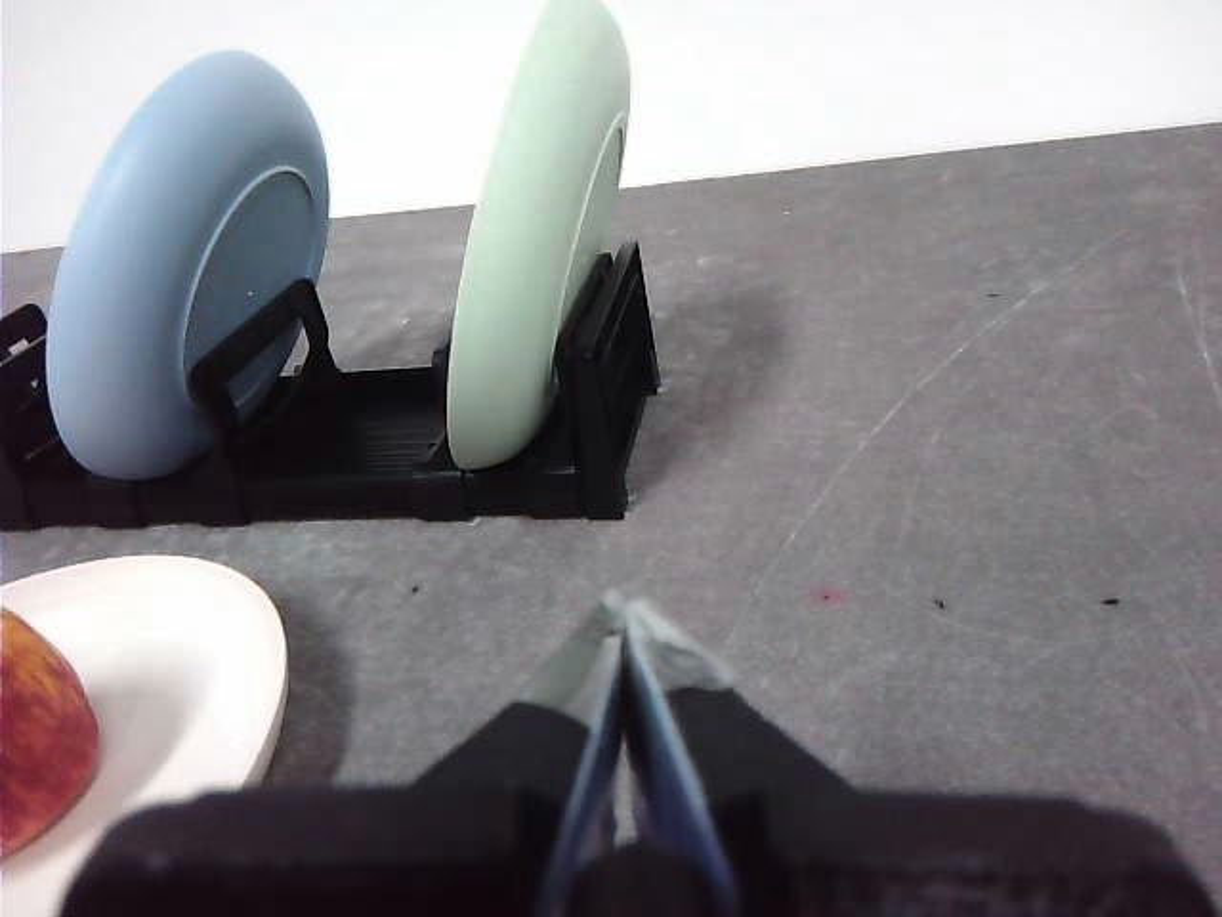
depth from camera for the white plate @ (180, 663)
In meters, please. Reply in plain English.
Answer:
The distance between the lens and the white plate @ (180, 663) is 0.320 meters.
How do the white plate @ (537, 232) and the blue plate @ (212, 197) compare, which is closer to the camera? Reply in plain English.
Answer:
Comparing the white plate @ (537, 232) with the blue plate @ (212, 197), the nearer to the camera is the white plate.
